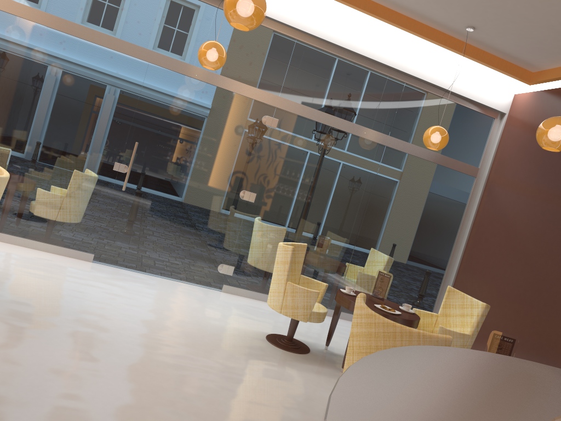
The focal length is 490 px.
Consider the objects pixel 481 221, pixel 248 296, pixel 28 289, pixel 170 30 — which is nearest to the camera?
pixel 28 289

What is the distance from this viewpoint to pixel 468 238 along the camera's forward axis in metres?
7.14

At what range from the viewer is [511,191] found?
657 centimetres

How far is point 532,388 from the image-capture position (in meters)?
1.74

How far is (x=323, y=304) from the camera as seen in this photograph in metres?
6.76

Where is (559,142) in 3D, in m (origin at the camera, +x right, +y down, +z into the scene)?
(2.30, -0.56, 4.01)

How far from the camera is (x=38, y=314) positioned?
152 inches

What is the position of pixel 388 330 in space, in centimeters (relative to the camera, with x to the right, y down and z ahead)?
(61, 68, 275)

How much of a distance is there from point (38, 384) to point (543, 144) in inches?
164

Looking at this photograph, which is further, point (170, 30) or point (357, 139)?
point (357, 139)

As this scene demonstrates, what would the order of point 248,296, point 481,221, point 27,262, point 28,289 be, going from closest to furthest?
point 28,289 < point 27,262 < point 248,296 < point 481,221

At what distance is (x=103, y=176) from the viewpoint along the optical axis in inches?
229

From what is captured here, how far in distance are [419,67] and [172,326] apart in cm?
468

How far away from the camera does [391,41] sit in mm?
6454

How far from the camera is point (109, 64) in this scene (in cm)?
567

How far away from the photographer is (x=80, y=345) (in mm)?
3565

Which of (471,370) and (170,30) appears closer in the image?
(471,370)

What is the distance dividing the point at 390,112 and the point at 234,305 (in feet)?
11.0

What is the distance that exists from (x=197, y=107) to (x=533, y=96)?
456 centimetres

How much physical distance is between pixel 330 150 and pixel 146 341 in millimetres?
3601

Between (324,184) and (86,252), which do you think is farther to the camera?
(324,184)

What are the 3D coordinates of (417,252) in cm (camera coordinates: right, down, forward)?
(199, 61, 705)

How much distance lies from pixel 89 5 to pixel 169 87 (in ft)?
4.04
